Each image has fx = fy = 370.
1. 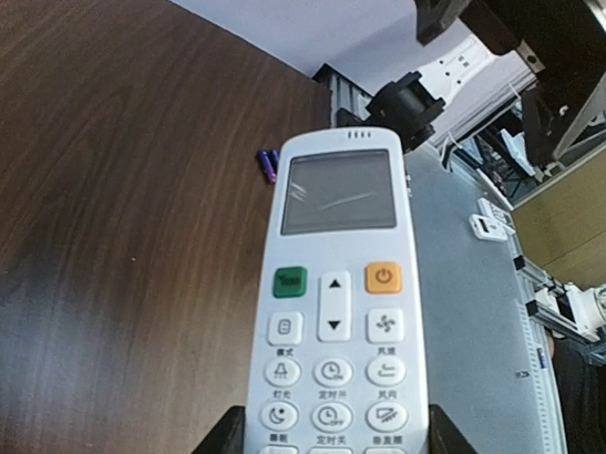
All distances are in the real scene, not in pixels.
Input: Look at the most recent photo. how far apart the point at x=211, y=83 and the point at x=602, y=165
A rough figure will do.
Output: I get 266 cm.
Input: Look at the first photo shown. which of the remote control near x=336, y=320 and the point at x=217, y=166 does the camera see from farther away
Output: The point at x=217, y=166 is the farther one.
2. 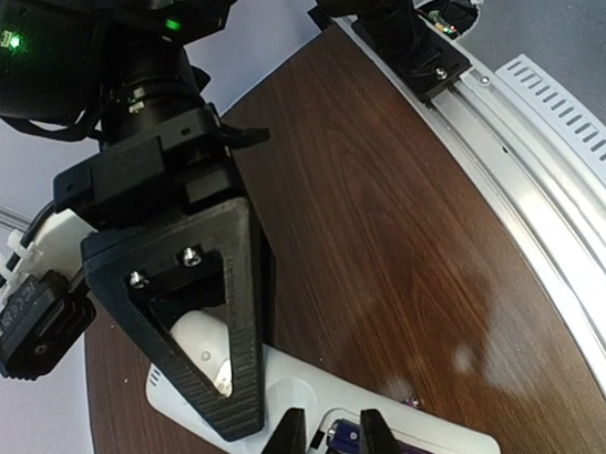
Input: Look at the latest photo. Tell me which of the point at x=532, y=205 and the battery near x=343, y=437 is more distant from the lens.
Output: It would be the point at x=532, y=205.
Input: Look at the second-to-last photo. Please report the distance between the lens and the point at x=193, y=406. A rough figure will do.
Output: Its depth is about 25 cm.
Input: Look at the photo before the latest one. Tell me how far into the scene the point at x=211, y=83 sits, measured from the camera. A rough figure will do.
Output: Roughly 45 cm.
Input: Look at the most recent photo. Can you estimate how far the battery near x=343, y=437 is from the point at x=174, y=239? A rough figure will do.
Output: approx 9 cm
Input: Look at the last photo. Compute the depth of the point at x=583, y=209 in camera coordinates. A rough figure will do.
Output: The point at x=583, y=209 sits about 23 cm away.
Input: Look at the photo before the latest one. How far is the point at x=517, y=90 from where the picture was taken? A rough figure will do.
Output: The depth is 63 cm.
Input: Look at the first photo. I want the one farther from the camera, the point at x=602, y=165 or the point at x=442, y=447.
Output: The point at x=602, y=165.
